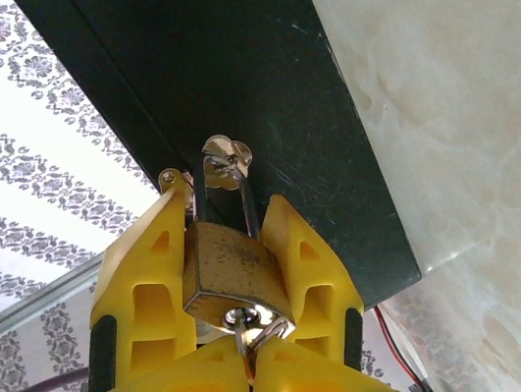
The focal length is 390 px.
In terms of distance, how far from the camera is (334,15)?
129 millimetres

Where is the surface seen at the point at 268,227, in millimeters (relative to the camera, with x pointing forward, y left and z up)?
(119, -2, -10)

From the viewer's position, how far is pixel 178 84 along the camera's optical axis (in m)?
0.135

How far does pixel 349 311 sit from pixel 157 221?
0.059 meters

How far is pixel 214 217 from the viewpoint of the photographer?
16.0 cm

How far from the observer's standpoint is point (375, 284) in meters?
0.196

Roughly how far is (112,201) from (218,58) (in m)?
0.636

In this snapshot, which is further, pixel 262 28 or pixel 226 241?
pixel 262 28

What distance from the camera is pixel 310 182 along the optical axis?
166mm

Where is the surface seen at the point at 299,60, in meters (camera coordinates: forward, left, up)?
(0.146, -0.015, 0.050)

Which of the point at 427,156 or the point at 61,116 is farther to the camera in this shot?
the point at 61,116

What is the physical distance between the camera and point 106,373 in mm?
89

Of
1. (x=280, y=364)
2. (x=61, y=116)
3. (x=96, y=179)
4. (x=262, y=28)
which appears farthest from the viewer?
(x=96, y=179)

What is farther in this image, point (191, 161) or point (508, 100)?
point (191, 161)

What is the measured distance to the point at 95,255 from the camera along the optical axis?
838mm

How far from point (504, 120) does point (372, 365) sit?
688 mm

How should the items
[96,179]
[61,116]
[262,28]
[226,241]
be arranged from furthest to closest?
[96,179]
[61,116]
[262,28]
[226,241]

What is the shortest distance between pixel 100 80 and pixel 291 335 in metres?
0.102

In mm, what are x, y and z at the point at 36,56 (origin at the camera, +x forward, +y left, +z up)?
(428, 253, 158)

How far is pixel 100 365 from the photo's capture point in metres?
0.089

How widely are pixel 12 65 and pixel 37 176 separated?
7.96 inches

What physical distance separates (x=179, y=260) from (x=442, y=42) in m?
0.078

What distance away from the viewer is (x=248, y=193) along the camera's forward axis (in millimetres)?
145
